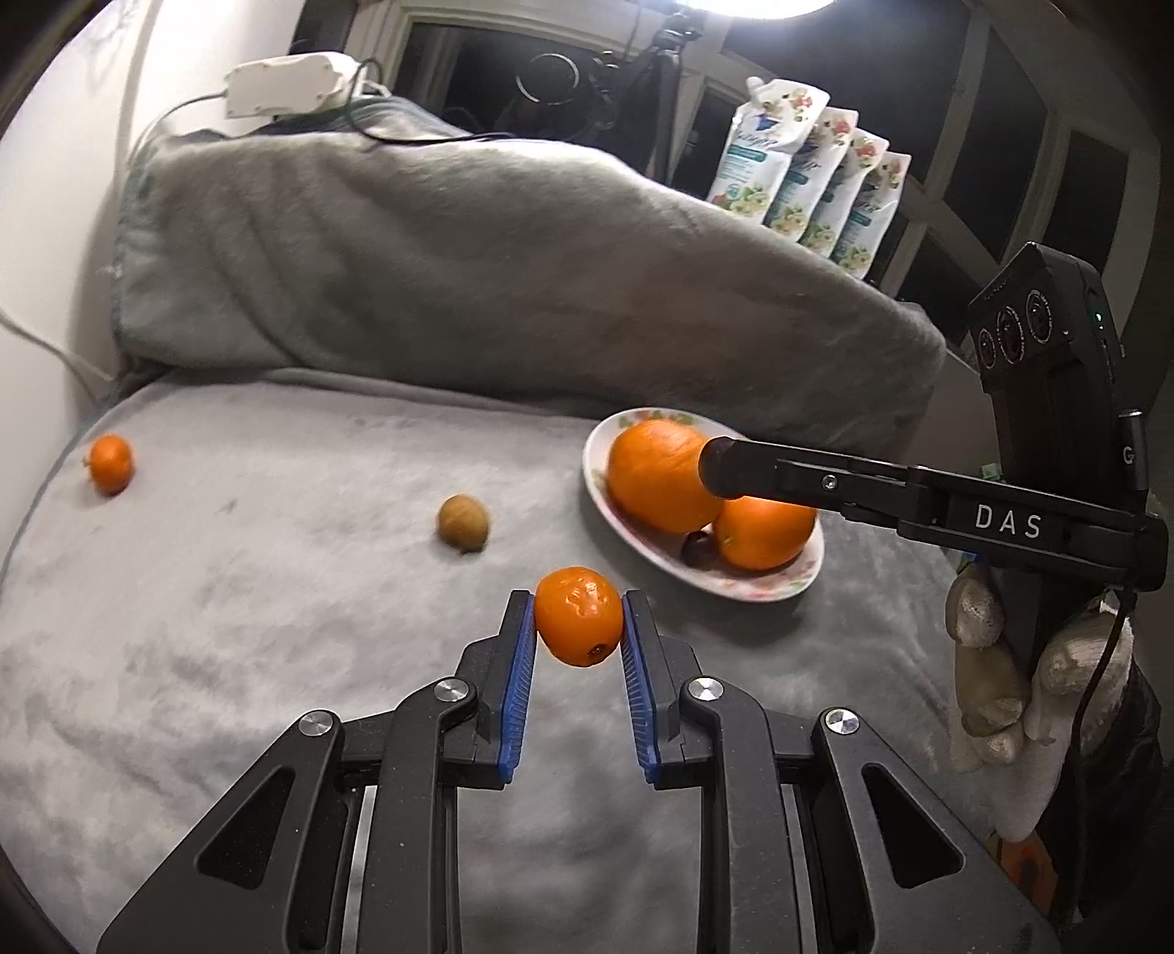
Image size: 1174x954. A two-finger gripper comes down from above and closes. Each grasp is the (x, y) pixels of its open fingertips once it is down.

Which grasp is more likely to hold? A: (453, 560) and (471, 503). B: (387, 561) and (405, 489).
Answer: A

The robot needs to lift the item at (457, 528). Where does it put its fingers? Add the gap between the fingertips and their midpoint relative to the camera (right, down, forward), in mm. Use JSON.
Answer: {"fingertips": [[458, 575], [473, 492]], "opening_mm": 62, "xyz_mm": [-61, 24, 240]}

